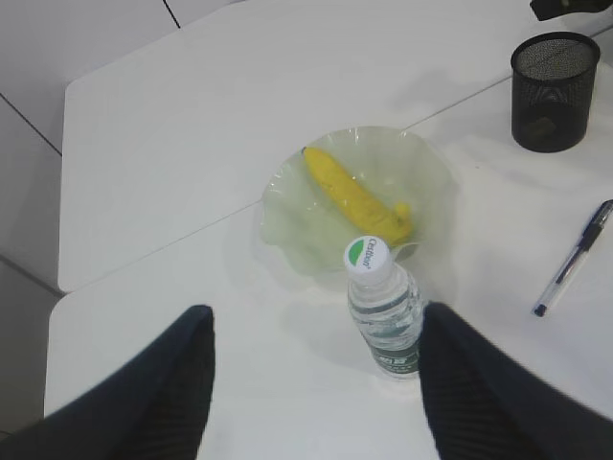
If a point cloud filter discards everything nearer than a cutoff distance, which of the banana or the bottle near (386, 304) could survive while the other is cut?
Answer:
the banana
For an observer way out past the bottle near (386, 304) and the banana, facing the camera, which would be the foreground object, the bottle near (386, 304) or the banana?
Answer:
the banana
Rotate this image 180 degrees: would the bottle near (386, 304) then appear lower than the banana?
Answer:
no
